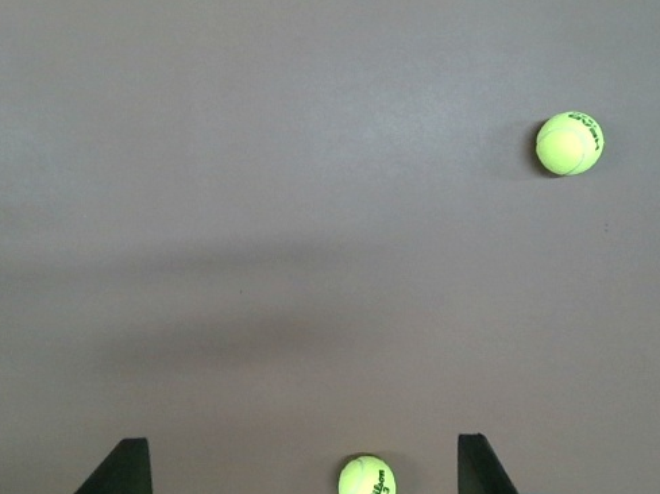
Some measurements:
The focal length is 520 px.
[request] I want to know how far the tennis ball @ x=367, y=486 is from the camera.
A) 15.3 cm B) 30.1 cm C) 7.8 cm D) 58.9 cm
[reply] D
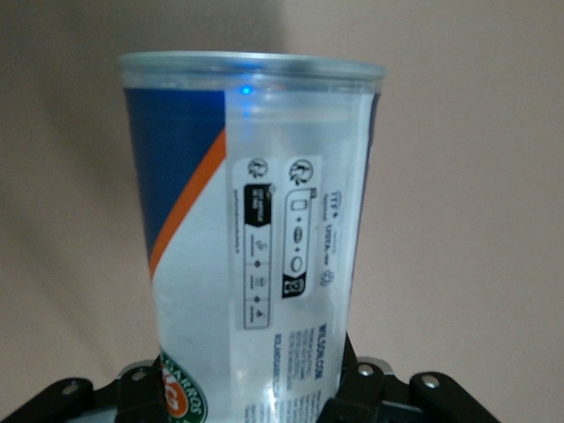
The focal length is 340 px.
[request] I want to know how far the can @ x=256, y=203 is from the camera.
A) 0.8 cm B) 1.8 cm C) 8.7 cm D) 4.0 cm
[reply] C
